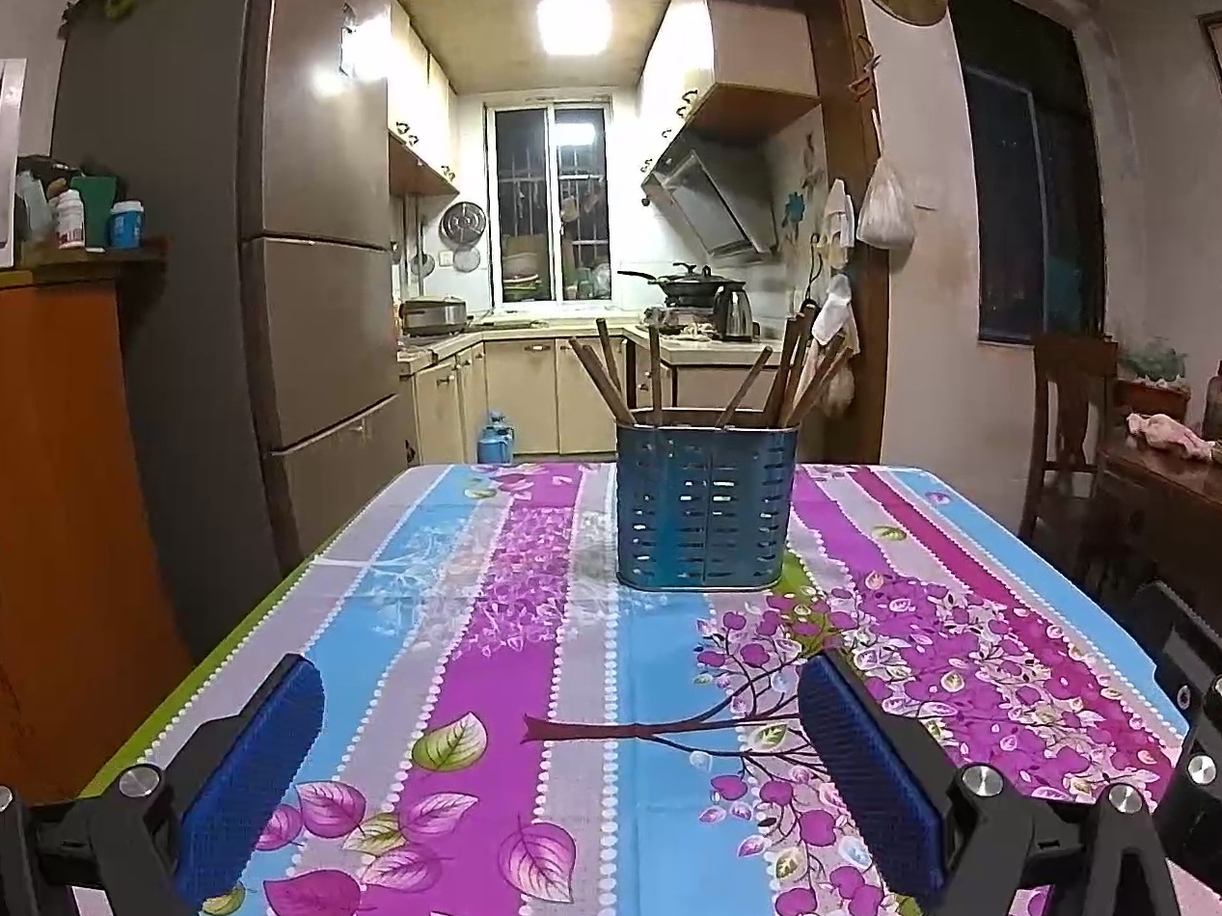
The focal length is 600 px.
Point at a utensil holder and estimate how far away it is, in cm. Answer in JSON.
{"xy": [701, 493], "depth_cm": 47.4}
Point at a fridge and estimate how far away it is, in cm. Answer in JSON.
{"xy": [208, 80], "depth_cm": 71.8}
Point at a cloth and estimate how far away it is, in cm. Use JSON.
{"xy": [561, 837], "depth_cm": 26.4}
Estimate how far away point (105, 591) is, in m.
0.734
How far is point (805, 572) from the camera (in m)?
0.514
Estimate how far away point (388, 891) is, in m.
0.227
